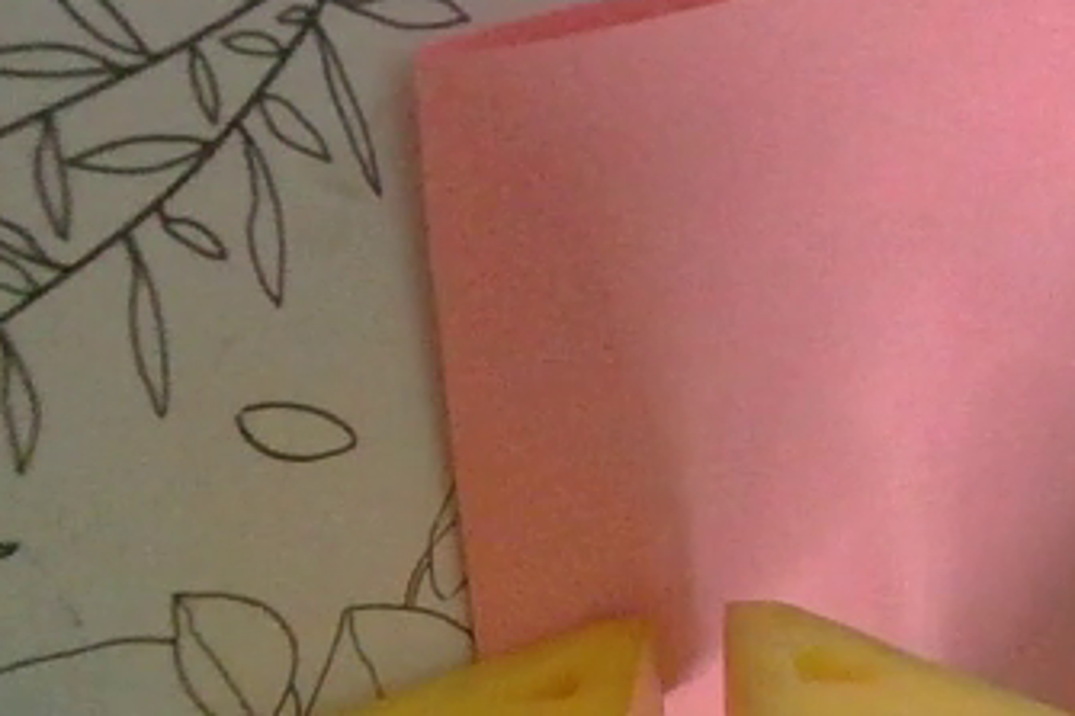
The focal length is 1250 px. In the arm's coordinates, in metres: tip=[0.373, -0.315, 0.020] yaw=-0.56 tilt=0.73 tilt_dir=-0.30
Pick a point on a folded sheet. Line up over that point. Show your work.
Folded sheet: pixel (845, 274)
Where the gripper would land: (669, 656)
Offset right in the image ≈ 0.016 m
Offset up in the image ≈ 0.028 m
Image right, in the arm's axes = (cos(yaw), sin(yaw)) = (cos(-0.56), sin(-0.56)) = (0.847, -0.531)
Image up, in the arm's axes = (-sin(yaw), cos(yaw)) = (0.531, 0.847)
Move = offset right × image right + offset up × image up = 0.016 × (0.847, -0.531) + 0.028 × (0.531, 0.847) = (0.028, 0.015) m
Target = tip + move = (0.373, -0.315) + (0.028, 0.015) = (0.401, -0.300) m
Length of the move = √(0.028² + 0.015²) = 0.032 m
Lined up to begin with (within 0.02 m)? 0.032 ≥ 0.02, so no
